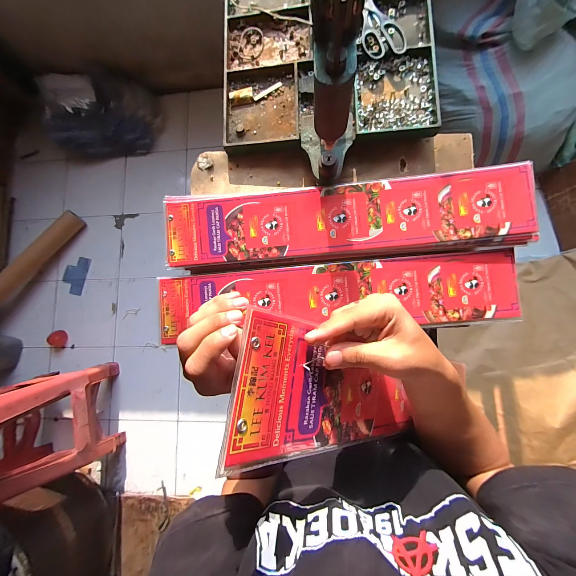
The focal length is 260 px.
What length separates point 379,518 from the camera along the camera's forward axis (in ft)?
0.893

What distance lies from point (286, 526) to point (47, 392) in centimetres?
104.2

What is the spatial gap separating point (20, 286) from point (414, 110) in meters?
1.865

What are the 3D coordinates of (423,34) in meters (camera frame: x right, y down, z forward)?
(0.232, -0.436, 0.443)

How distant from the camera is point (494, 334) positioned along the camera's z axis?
980 millimetres

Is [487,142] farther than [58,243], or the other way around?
[58,243]

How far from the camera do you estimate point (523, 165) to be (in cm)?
39.6

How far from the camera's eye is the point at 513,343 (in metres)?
0.971

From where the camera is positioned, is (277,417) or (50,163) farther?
(50,163)

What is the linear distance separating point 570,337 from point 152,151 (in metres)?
2.076

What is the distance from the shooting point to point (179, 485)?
1.159 meters

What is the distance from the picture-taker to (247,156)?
0.462 m

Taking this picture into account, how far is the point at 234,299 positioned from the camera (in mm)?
224

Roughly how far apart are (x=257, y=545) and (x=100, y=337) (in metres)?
1.472

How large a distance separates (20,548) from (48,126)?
1.835 meters

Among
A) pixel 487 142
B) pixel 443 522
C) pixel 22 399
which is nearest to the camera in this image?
pixel 443 522

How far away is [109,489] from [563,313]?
1984 millimetres

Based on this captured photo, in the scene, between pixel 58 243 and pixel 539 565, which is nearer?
pixel 539 565

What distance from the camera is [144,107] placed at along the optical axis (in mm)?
1240

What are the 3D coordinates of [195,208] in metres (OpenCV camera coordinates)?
(-0.155, -0.134, 0.431)

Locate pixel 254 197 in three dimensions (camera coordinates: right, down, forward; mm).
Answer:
(-55, -150, 427)

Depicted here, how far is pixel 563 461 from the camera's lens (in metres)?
0.913

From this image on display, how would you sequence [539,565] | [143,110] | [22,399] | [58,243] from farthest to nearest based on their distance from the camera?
[58,243] → [143,110] → [22,399] → [539,565]
